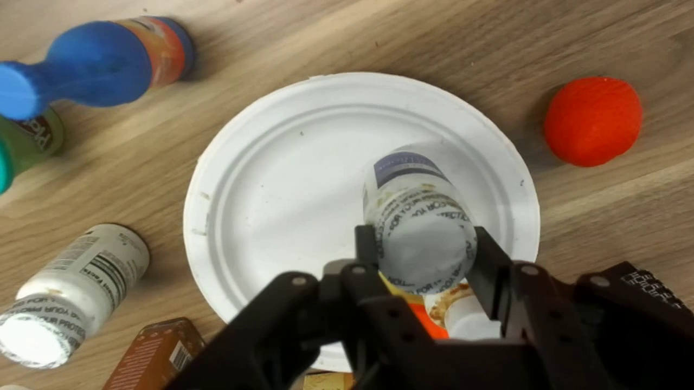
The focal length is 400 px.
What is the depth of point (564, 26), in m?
0.20
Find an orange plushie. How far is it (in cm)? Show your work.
Pixel: (593, 122)
Opposite edges: (593, 77), (593, 166)
Size in the image = 166 - 77 = 89 px
True size ≈ 4.4 cm
Depth = focal length * true size / size in the image = 400 * 4.4 / 89 = 19.8 cm
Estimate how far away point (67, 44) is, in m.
0.14
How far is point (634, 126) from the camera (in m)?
0.19
